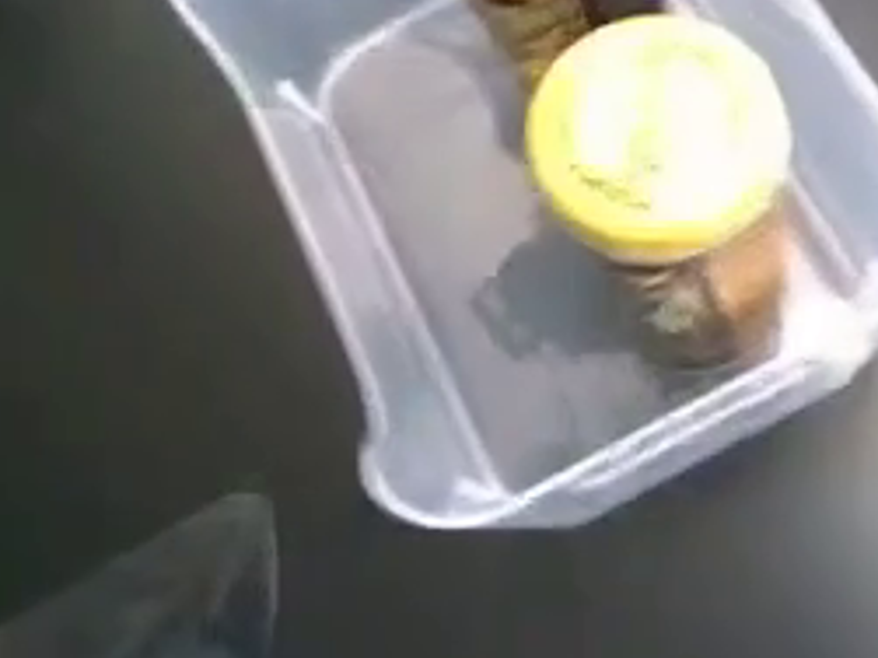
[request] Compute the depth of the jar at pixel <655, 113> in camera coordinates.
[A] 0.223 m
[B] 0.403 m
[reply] [A] 0.223 m
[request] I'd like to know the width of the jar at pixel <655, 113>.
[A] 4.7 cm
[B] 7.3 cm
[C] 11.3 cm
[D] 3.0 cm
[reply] [A] 4.7 cm
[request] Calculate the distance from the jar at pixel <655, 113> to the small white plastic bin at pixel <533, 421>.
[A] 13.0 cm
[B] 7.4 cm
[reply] [A] 13.0 cm
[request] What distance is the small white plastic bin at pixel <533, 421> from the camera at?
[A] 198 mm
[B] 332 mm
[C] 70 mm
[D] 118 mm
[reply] [B] 332 mm
